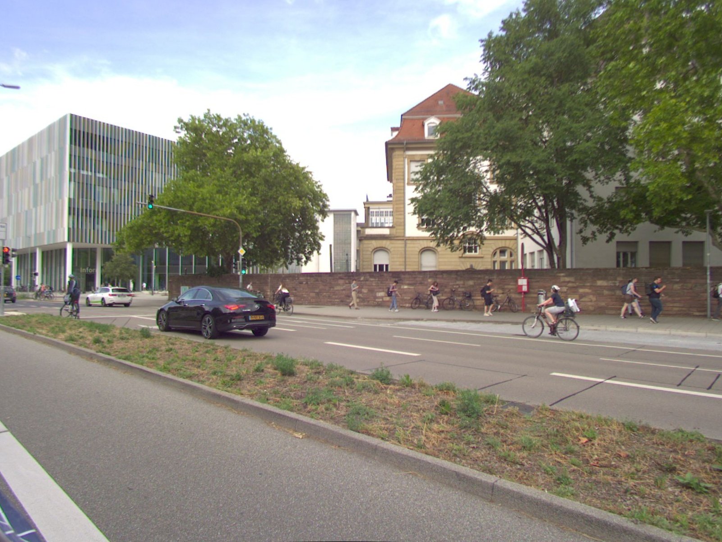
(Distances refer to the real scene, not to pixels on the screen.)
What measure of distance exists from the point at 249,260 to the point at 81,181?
5127 cm

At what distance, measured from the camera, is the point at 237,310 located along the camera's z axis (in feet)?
37.1

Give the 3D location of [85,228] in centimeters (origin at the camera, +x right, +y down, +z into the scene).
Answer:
(-4698, -698, 7541)

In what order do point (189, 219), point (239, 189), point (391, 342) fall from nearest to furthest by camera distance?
point (391, 342)
point (189, 219)
point (239, 189)

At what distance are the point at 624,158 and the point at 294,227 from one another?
85.8 ft

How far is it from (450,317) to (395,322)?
298 centimetres

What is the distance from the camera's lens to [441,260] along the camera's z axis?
44.0 metres

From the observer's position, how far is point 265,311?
11.6m

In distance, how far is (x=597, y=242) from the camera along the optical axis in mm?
29778

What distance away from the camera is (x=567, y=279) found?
2295 cm

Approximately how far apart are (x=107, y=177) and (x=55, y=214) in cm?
986

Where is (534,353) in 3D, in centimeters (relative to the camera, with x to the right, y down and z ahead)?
(415, 192, 1092)

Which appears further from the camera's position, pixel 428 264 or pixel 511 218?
pixel 428 264

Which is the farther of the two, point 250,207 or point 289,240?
point 289,240

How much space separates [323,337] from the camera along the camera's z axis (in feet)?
44.4

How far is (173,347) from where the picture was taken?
9.58 m

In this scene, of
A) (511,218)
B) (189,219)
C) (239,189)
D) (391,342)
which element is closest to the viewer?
(391,342)

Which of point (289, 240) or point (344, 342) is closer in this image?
point (344, 342)

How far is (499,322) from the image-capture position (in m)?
19.9

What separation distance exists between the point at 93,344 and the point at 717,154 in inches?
833

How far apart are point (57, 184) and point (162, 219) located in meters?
53.2

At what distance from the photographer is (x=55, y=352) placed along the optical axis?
906 centimetres

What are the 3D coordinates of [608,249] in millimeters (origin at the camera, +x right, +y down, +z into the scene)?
(16024, -1383, 29731)
